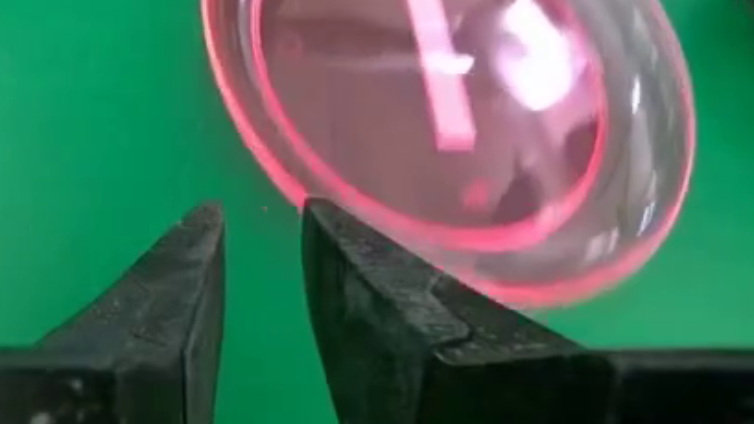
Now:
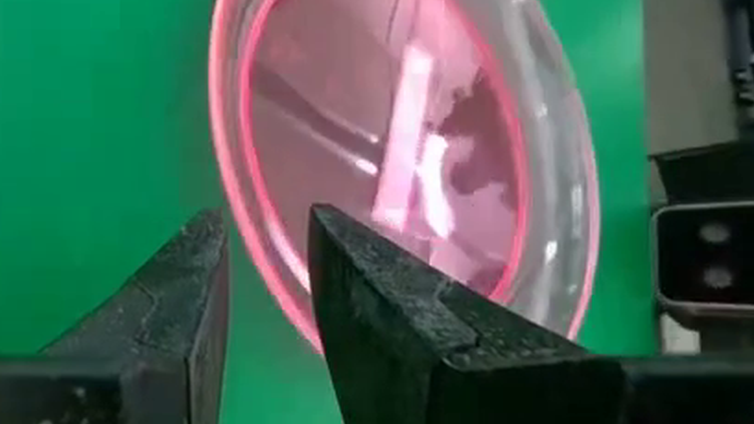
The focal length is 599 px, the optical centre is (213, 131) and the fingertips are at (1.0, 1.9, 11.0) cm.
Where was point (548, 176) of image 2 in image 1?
[602, 16]
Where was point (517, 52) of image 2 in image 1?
out of view
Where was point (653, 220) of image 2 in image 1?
out of view
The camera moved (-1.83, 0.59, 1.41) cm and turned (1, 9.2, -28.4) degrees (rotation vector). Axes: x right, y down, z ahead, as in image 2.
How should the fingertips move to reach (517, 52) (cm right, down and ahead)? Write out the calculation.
In image 1: out of view, so can't triangulate
Depth ≈ 21.3 cm
Right of the camera = (x − centre x) × depth / focal length = (517 − 213) × 21.3 / 599 = 10.8 cm
Down from the camera = (y − centre y) × depth / focal length = (52 − 131) × 21.3 / 599 = -2.8 cm
Offset = (right, down, depth) − fingertips = (10.8, -2.8, 21.3) − (1.0, 1.9, 11.0) = (9.8, -4.7, 10.3) cm
Would the fingertips close on that exact spot? no
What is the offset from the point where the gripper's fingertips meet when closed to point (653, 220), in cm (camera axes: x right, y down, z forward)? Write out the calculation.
In image 1: out of view, so can't triangulate
Depth ≈ 24.8 cm
Right of the camera ≈ 18.5 cm
Down from the camera ≈ 3.7 cm
Offset = (right, down, depth) − fingertips = (18.5, 3.7, 24.8) − (1.0, 1.9, 11.0) = (17.5, 1.8, 13.8) cm
Would the fingertips close on that exact spot? no
